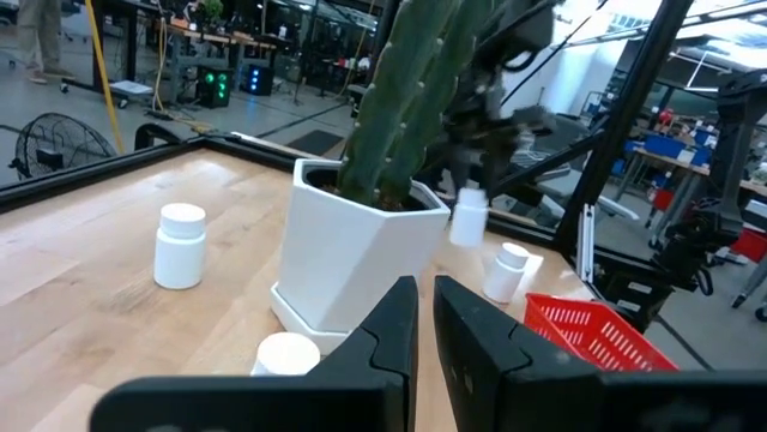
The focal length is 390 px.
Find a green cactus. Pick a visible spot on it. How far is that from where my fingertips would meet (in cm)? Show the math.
Where the fingertips would meet: at (422, 287), depth ≈ 11.0 cm
Green cactus: at (409, 52), depth ≈ 27.6 cm
Ahead = object depth − fingertip depth = 27.6 − 11.0 = 16.6 cm
Right of the fingertips ≈ 0.6 cm
Down from the fingertips ≈ -13.8 cm
Total distance = √(ahead² + right² + down²) = √(16.6² + 0.6² + (-13.8)²) = 21.6 cm
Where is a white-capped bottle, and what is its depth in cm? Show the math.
Location: (180, 247)
Edges: (177, 289), (182, 202)
Size in pixels = √((182 − 177)² + (289 − 202)²) = 87 px
Real size ≈ 7.9 cm
Depth = focal length × real size / size in pixels = 390 × 7.9 / 87 = 35.4 cm
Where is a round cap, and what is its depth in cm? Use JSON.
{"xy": [182, 216], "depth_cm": 33.7}
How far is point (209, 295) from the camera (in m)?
0.360
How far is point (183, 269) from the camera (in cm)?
34.9
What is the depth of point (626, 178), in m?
4.279
